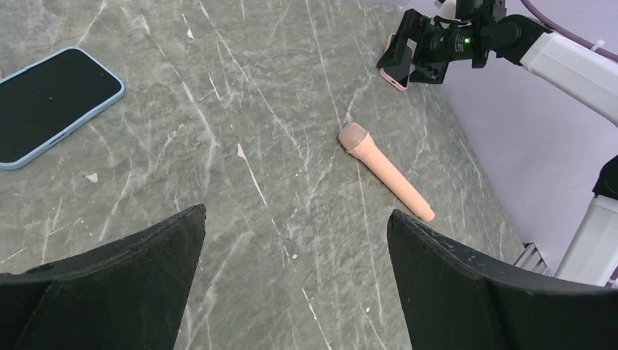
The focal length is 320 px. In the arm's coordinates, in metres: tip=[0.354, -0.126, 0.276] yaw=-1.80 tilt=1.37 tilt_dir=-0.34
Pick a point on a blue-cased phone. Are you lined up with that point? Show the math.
Blue-cased phone: at (65, 87)
Going straight down, the gripper lands at: (186, 279)
Error right in the picture ≈ -0.168 m
Error up in the picture ≈ 0.187 m
Picture right, in the arm's axes = (cos(yaw), sin(yaw)) = (cos(-1.80), sin(-1.80)) = (-0.227, -0.974)
Picture up, in the arm's axes = (-sin(yaw), cos(yaw)) = (0.974, -0.227)
Move = error right × picture right + error up × picture up = -0.168 × (-0.227, -0.974) + 0.187 × (0.974, -0.227) = (0.220, 0.121) m
Target = tip + move = (0.354, -0.126) + (0.220, 0.121) = (0.574, -0.005) m
Length of the move = √(0.220² + 0.121²) = 0.251 m
Lined up (within 0.02 m)? 0.251 ≥ 0.02, so no
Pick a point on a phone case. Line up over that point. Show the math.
Phone case: at (26, 160)
Going straight down, the gripper lands at: (186, 279)
Error right in the picture ≈ -0.173 m
Error up in the picture ≈ 0.096 m
Picture right, in the arm's axes = (cos(yaw), sin(yaw)) = (cos(-1.80), sin(-1.80)) = (-0.227, -0.974)
Picture up, in the arm's axes = (-sin(yaw), cos(yaw)) = (0.974, -0.227)
Move = error right × picture right + error up × picture up = -0.173 × (-0.227, -0.974) + 0.096 × (0.974, -0.227) = (0.133, 0.147) m
Target = tip + move = (0.354, -0.126) + (0.133, 0.147) = (0.487, 0.021) m
Length of the move = √(0.133² + 0.147²) = 0.198 m
Lined up already (within 0.02 m)? 0.198 ≥ 0.02, so no
